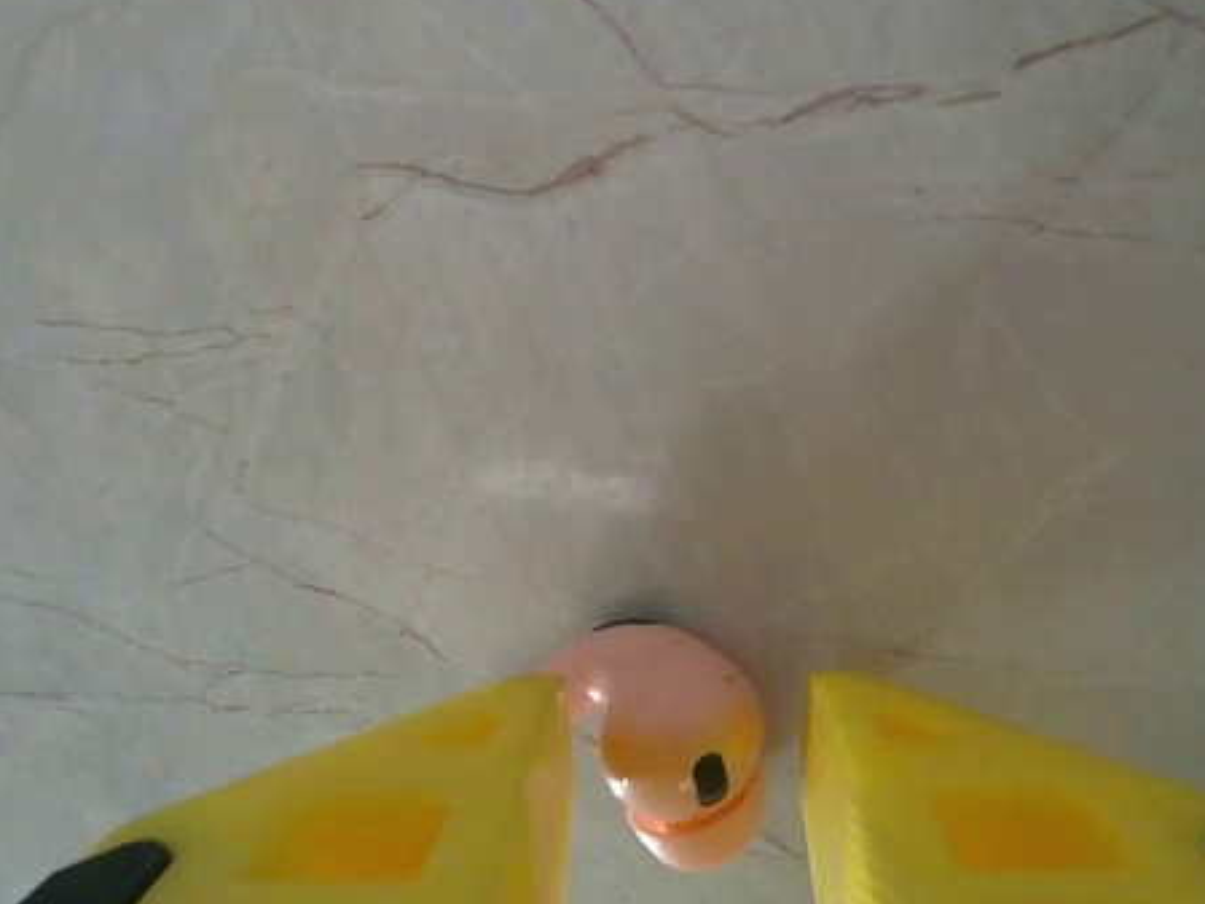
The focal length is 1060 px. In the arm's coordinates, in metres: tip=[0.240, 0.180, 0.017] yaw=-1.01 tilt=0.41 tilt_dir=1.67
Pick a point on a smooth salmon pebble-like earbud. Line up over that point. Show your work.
Smooth salmon pebble-like earbud: at (664, 730)
Where the gripper would land: (689, 717)
Error right in the image ≈ -0.002 m
Error up in the image ≈ -0.001 m
Image right, in the arm's axes = (cos(yaw), sin(yaw)) = (cos(-1.01), sin(-1.01)) = (0.532, -0.847)
Image up, in the arm's axes = (-sin(yaw), cos(yaw)) = (0.847, 0.532)
Move = error right × image right + error up × image up = -0.002 × (0.532, -0.847) + (-0.001) × (0.847, 0.532) = (-0.002, 0.001) m
Goal = tip + move = (0.240, 0.180) + (-0.002, 0.001) = (0.238, 0.181) m
Length of the move = √((-0.002)² + 0.001²) = 0.002 m
Lined up before moving (within 0.02 m)? 0.002 < 0.02, so yes
